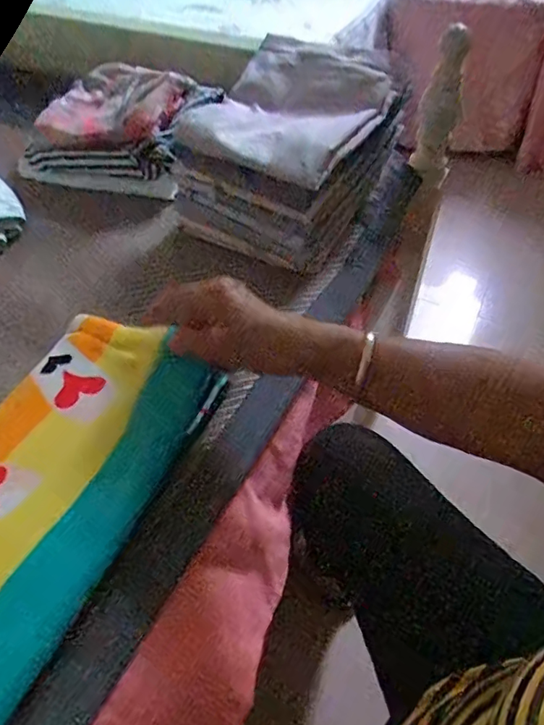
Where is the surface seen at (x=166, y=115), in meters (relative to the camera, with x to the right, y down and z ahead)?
(-0.139, -0.326, 0.686)

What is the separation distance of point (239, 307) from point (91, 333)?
185 mm

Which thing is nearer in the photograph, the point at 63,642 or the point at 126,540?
the point at 63,642

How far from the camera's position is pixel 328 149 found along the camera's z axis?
53.5 cm

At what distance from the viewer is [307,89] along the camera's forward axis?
2.059 feet

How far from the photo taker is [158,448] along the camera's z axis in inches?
17.49

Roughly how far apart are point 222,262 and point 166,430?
0.865 ft

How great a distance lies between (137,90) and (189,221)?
20.7 cm

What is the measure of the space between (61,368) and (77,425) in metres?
0.069

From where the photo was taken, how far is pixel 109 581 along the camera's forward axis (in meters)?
0.412

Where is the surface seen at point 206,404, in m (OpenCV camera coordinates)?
(-0.060, 0.038, 0.475)

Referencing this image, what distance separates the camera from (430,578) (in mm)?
543

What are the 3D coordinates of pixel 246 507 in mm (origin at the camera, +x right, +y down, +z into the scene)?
(-24, 134, 479)

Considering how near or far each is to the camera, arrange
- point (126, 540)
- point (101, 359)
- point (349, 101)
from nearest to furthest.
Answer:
point (126, 540) < point (101, 359) < point (349, 101)

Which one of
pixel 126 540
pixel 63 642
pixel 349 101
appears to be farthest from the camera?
pixel 349 101

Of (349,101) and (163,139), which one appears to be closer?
(349,101)

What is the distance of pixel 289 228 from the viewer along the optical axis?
1.880 ft

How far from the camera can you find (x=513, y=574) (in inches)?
20.07

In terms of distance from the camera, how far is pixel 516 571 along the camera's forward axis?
0.509 metres

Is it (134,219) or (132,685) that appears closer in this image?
(132,685)

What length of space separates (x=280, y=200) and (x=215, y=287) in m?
0.187

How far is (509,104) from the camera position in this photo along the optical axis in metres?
1.738

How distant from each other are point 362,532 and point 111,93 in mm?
687
